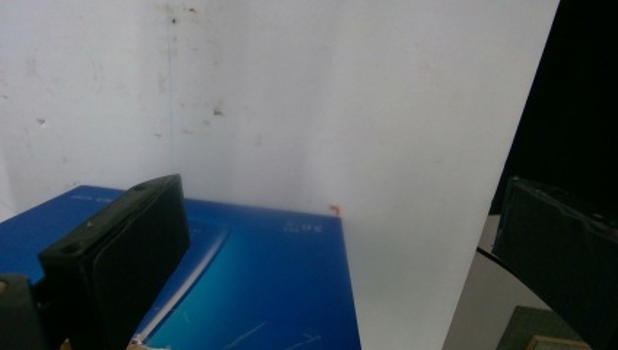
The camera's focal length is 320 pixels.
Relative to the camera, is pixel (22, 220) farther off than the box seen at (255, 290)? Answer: yep
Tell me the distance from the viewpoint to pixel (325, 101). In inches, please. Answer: 10.3 inches
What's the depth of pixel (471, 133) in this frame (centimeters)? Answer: 26.9 centimeters
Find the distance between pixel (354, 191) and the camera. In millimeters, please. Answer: 288 millimeters
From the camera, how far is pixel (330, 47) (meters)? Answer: 0.248 meters
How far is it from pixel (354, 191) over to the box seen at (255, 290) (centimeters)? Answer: 13.4 centimeters
